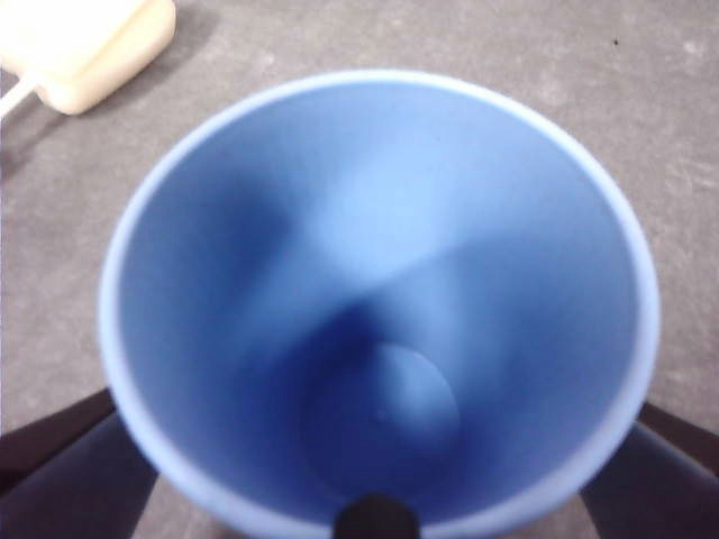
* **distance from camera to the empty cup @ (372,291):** 14.3 cm
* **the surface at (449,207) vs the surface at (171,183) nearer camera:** The surface at (171,183)
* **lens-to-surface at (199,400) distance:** 8.7 cm
